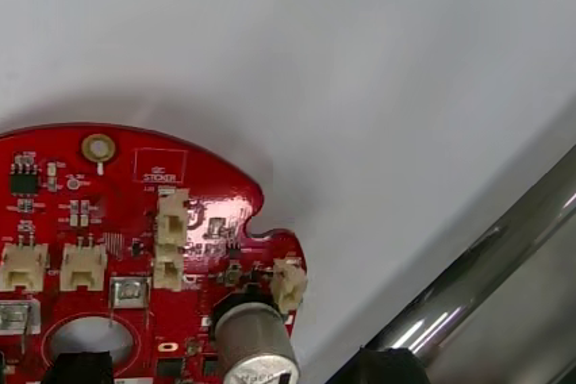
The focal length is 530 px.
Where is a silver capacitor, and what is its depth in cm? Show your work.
Position in the image: (254, 353)
Opposite edges: (219, 361), (291, 347)
Size in pixels = √((291 - 219)² + (361 - 347)²) = 73 px
Physical size ≈ 1.5 cm
Depth = focal length × physical size / size in pixels = 530 × 1.5 / 73 = 10.9 cm
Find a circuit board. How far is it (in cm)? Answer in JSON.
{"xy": [149, 240], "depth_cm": 10.8}
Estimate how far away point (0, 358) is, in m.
0.113
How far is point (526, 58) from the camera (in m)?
0.124
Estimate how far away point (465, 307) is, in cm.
13.7
